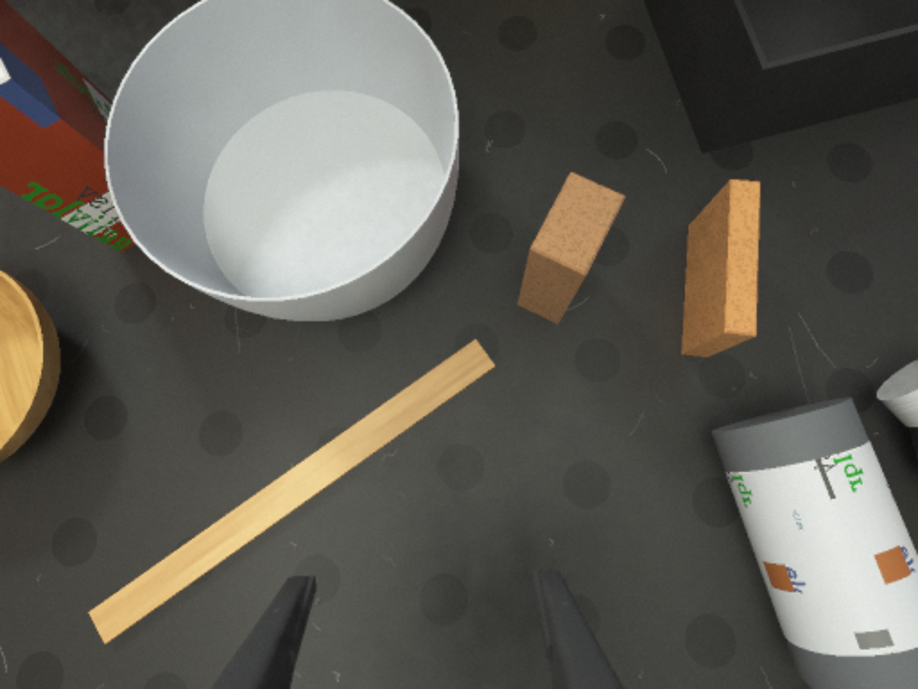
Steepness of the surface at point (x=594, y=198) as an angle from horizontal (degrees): 0°
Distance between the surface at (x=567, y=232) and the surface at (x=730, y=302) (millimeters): 67 millimetres
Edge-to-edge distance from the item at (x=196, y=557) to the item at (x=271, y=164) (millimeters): 35 millimetres
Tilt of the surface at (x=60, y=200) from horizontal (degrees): 90°
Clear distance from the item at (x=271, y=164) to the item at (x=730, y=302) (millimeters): 101 millimetres
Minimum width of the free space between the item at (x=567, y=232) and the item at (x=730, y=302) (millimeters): 43 millimetres
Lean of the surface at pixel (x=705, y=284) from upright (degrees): 0°
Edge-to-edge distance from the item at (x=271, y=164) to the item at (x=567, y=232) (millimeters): 36 millimetres
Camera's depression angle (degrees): 78°
